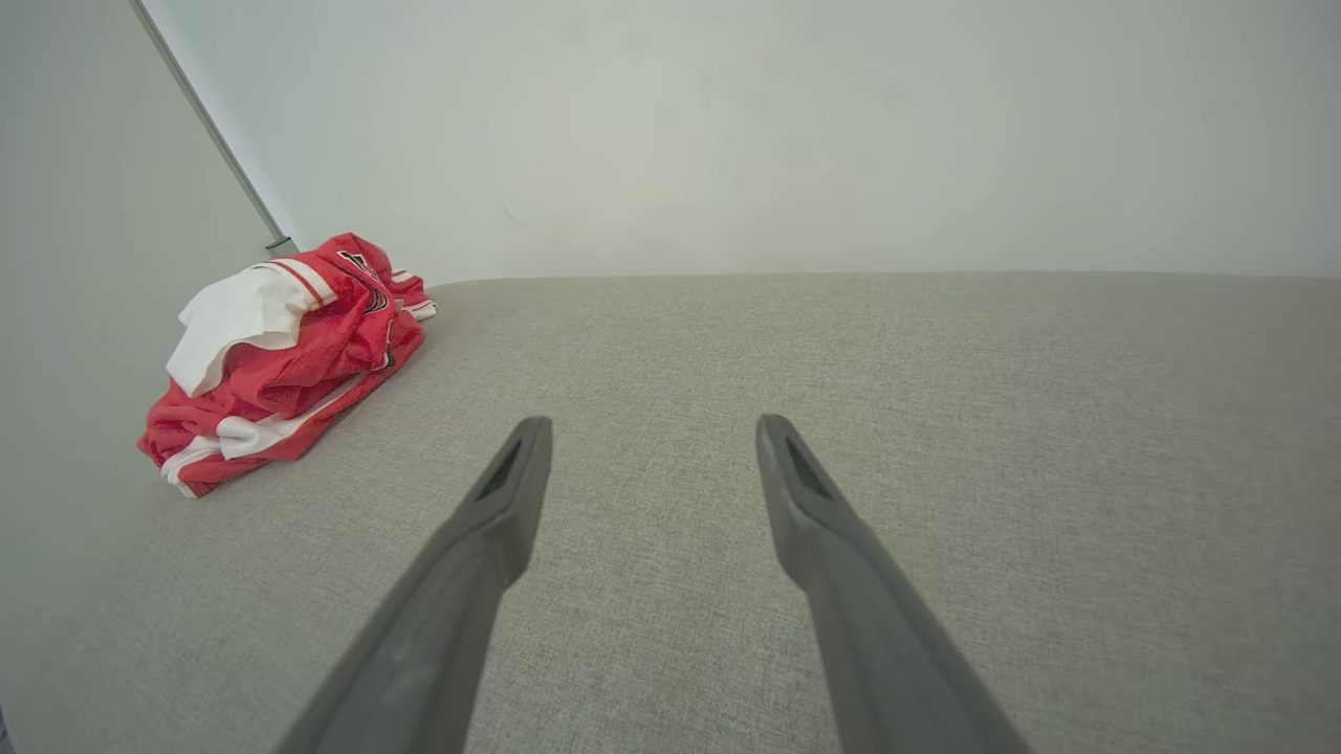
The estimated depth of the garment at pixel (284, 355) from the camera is 336 millimeters.
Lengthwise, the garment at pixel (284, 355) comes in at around 215 millimeters.
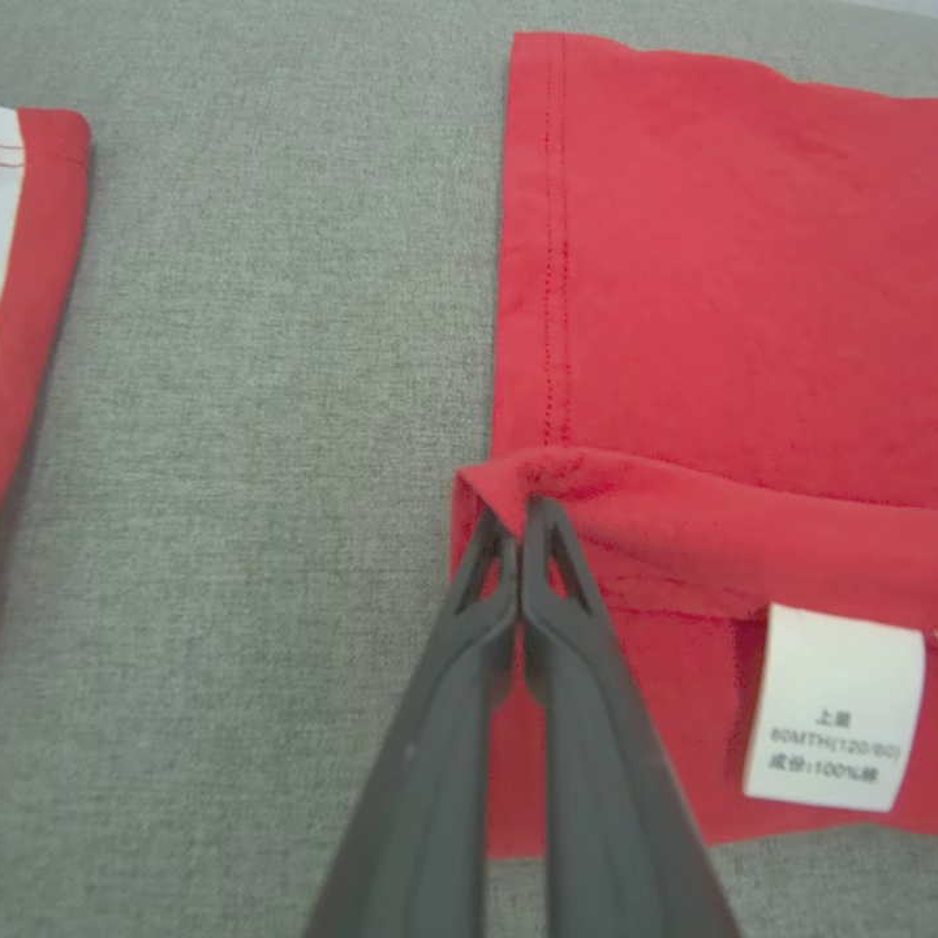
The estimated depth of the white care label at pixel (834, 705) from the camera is 99 millimeters.
